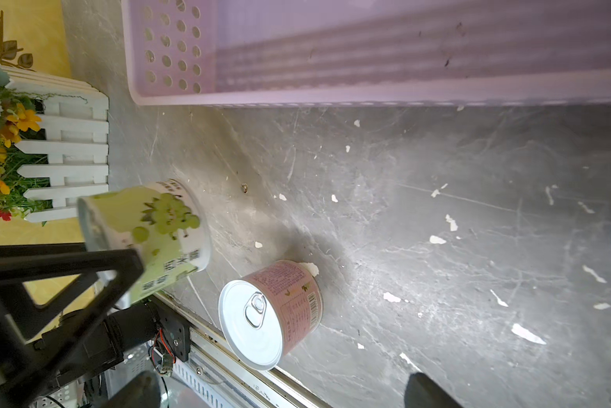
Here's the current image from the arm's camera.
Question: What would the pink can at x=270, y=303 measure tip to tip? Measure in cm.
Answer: Roughly 9.6 cm.

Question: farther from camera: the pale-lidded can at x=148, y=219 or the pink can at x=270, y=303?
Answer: The pink can.

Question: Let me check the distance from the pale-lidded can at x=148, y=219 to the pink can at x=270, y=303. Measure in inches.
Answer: Roughly 4.1 in.

